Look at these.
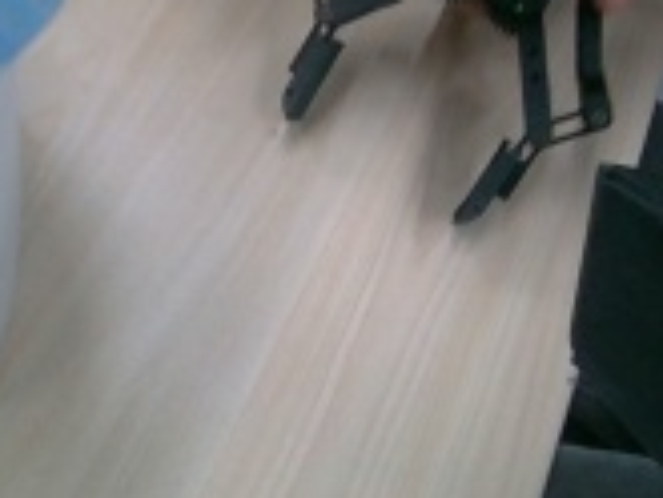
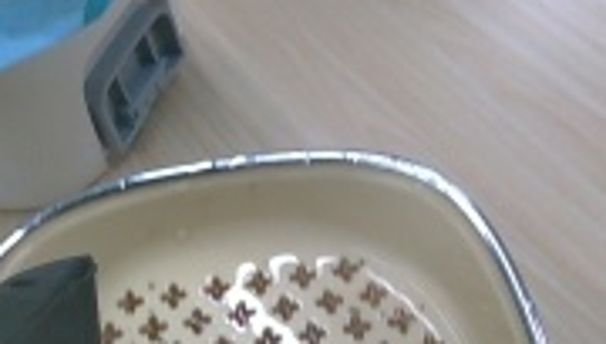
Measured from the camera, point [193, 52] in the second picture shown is 16.3 inches away.
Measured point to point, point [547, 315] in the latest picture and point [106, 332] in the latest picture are 7.6 inches apart.
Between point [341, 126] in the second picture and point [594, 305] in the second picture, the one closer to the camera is point [594, 305] in the second picture.
